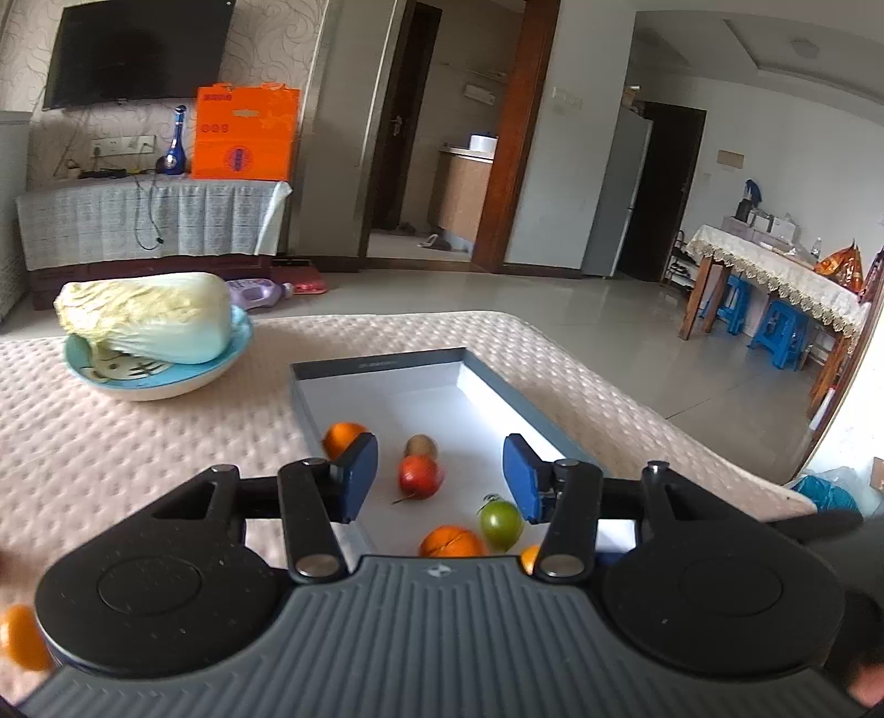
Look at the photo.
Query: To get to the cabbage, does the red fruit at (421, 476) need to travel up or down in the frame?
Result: Up.
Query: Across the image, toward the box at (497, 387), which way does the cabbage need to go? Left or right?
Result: Right.
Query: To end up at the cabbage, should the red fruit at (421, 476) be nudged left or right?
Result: Left.
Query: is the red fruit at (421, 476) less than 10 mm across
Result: No.
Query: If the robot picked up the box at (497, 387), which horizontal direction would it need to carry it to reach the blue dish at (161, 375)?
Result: Left.
